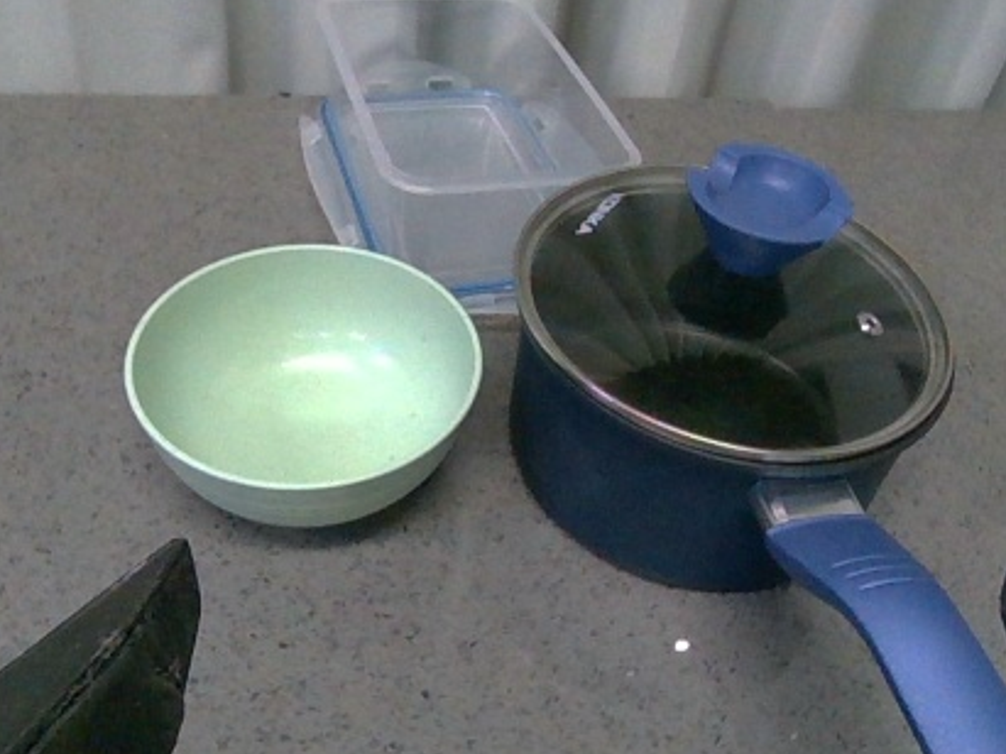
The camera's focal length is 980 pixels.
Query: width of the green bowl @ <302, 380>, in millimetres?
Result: 129 millimetres wide.
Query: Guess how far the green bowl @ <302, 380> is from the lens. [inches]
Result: Its depth is about 16.7 inches.
